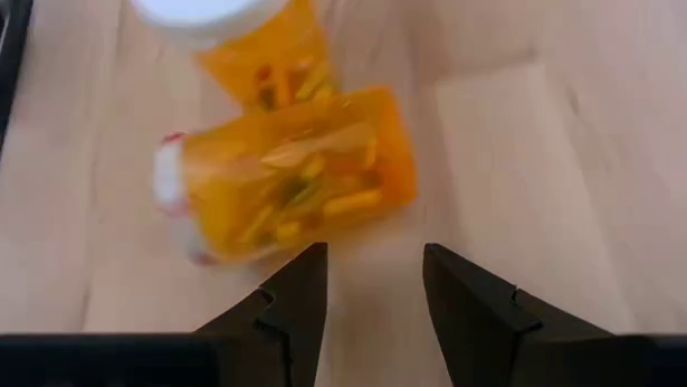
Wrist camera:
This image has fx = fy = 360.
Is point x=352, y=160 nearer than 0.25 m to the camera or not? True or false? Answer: True.
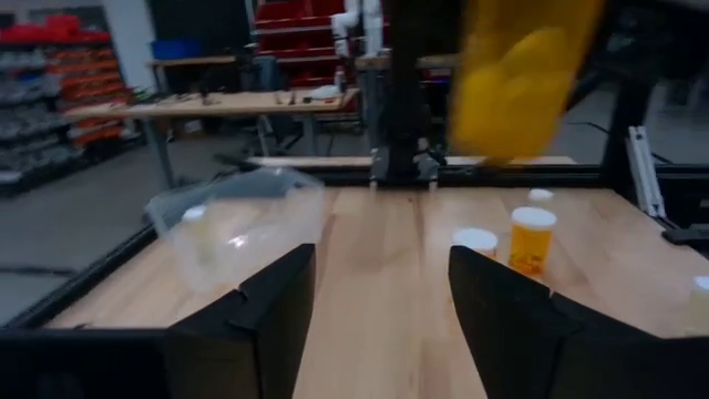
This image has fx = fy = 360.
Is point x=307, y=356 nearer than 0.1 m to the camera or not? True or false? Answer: False.
